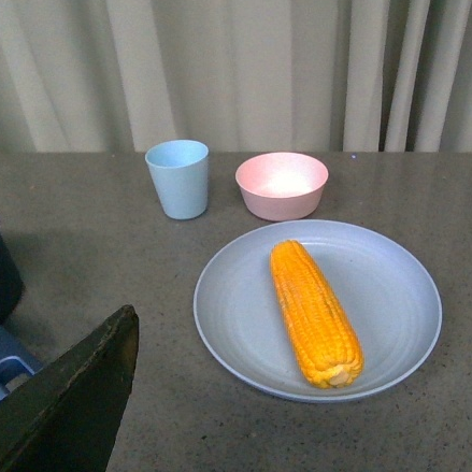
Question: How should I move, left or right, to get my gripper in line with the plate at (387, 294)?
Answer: right

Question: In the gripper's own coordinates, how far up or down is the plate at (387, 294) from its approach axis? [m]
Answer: 0.211 m down

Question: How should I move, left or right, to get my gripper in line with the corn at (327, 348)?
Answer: right

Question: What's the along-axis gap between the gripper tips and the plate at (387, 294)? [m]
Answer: 0.259 m

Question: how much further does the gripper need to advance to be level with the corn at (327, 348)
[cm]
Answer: 16.0 cm

